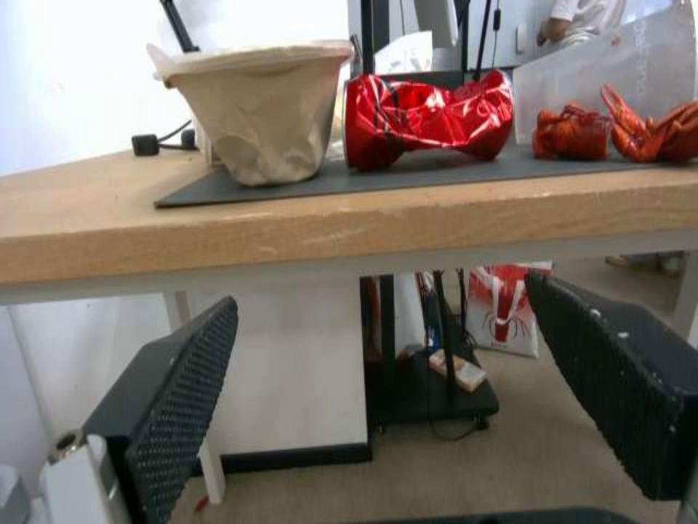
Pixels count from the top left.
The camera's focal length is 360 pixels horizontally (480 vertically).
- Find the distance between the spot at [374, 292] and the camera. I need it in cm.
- about 122 cm
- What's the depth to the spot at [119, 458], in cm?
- about 7 cm
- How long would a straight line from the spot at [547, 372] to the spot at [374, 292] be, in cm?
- about 72 cm
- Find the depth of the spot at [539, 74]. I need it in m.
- about 0.32 m
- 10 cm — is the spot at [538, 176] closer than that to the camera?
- no
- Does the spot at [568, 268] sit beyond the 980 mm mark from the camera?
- yes
